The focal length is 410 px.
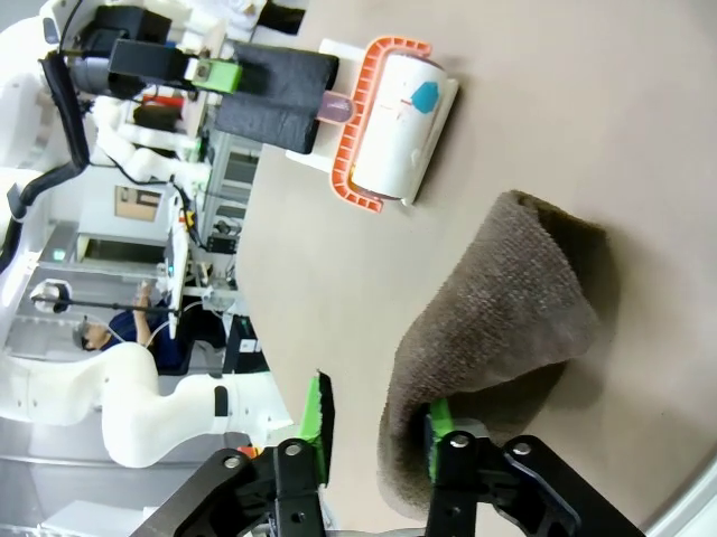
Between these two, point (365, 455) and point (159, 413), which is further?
point (159, 413)

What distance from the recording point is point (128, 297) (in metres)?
4.47

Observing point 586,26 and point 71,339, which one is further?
point 71,339

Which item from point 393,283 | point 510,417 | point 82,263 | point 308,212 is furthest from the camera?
point 82,263

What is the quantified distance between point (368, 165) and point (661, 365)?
0.23m

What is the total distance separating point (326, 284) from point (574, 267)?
0.29 metres

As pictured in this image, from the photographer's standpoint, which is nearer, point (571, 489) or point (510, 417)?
point (571, 489)

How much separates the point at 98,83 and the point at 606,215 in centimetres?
41.9

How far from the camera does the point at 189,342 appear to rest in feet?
8.02

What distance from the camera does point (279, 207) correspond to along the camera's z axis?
0.60m

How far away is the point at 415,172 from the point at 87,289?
5.13m

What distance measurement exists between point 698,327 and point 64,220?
20.586 ft

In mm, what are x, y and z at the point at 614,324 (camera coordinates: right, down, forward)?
(130, 25, 179)

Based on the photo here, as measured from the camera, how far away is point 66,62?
270mm

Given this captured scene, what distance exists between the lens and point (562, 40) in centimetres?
20.8

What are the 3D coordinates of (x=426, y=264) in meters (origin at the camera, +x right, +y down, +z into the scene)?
(0.052, -0.009, 0.311)

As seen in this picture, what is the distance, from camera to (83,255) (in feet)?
15.67

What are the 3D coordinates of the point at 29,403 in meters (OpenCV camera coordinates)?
(-0.527, 0.205, 0.480)

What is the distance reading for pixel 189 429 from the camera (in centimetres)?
60.2

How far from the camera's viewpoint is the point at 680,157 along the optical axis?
150mm

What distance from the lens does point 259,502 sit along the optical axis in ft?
0.30

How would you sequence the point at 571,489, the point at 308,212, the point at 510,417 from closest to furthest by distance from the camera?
the point at 571,489 < the point at 510,417 < the point at 308,212

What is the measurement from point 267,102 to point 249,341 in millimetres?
1825
